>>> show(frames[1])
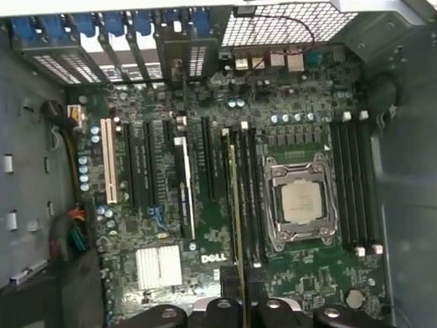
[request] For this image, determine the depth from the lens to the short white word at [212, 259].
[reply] That's 35.5 cm.
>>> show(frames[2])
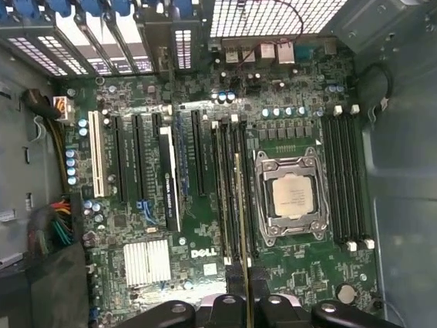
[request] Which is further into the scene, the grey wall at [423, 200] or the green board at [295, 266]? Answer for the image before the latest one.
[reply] the green board
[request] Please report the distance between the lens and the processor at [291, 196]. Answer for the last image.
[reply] I'd say 32.5 cm.
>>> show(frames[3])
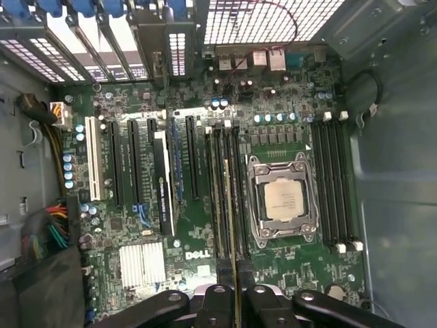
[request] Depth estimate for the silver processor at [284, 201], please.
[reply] Looks like 29.9 cm.
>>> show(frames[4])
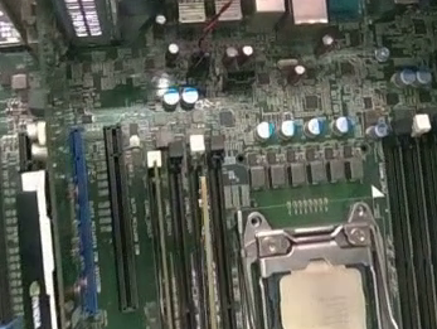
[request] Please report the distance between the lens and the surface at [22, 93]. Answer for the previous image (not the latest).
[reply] I'd estimate 23.1 cm.
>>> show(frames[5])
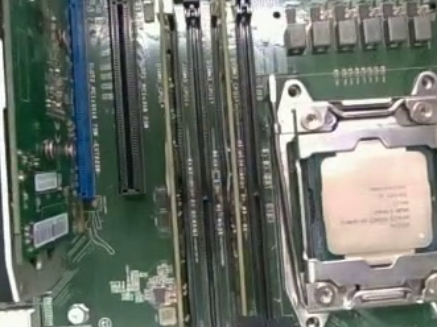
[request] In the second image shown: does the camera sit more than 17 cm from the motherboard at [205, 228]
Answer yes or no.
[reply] yes
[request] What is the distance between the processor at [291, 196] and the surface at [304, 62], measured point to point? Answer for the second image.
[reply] Close to 15.1 cm.
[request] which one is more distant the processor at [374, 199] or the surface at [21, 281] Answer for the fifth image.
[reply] Looks like the processor at [374, 199].
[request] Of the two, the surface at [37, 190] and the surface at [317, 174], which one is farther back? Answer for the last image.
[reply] That's the surface at [317, 174].
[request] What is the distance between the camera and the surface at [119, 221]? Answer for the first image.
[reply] It's roughly 34.6 cm from the lens.
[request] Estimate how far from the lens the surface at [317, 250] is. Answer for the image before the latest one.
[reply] It's about 25.2 cm away.
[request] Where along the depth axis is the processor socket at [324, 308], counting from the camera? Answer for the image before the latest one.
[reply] That's 24.8 cm.
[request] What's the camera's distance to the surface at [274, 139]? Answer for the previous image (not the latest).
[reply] That's 26.0 cm.
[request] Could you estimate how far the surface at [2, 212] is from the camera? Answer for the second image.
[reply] 21.8 cm, roughly.
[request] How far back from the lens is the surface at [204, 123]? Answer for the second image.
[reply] Around 32.8 cm.
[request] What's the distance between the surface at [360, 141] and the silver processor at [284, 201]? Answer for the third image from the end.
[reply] ~11.2 cm
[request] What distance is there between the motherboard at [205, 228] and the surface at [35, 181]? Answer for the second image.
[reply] About 16.5 cm.
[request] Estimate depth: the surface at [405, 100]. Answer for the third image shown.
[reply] I'd estimate 23.9 cm.
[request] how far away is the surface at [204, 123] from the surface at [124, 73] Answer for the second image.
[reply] 9.7 cm or so.
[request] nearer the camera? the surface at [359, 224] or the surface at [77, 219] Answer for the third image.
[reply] The surface at [77, 219] is closer.
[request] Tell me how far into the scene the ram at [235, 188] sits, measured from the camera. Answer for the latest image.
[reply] That's 21.1 cm.
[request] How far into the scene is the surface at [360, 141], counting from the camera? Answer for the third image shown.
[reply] Approximately 30.9 cm.
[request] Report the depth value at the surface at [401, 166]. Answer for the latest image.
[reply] It's about 20.6 cm away.
